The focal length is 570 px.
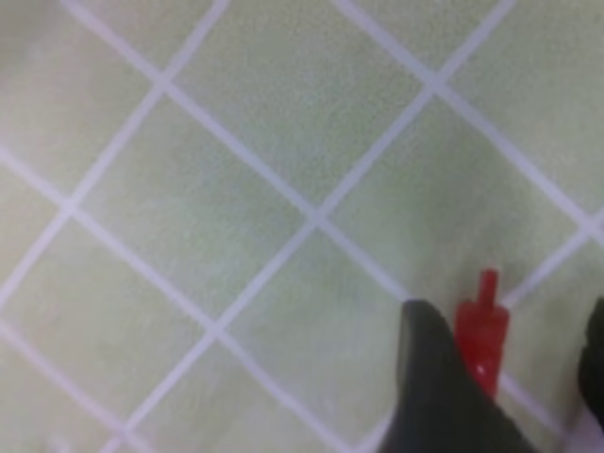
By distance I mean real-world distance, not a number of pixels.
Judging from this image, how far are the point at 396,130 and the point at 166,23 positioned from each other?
6.0 centimetres

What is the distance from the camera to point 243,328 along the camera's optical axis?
0.15 metres

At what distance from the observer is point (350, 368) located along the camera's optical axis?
0.15 m

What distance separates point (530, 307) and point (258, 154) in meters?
0.08

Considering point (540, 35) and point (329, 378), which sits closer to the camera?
point (540, 35)

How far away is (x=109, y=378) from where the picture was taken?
0.509 feet

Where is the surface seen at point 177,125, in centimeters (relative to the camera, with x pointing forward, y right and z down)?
(14.1, -2.8, -2.9)

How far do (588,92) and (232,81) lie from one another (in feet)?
0.27

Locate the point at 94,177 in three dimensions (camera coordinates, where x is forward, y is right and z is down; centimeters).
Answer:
(14.5, -4.9, -1.6)

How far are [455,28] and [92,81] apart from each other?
0.09 m

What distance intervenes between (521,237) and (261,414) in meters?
0.08

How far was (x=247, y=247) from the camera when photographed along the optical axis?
145 millimetres

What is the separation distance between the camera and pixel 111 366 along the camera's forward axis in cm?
15.4

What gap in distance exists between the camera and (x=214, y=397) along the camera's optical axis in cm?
15.3

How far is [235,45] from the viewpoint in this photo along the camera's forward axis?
13.6 cm

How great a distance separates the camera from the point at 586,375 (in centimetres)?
14.0

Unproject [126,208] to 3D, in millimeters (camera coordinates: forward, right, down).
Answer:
(146, -42, -9)

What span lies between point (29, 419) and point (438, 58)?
0.14 metres

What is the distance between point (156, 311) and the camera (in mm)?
151
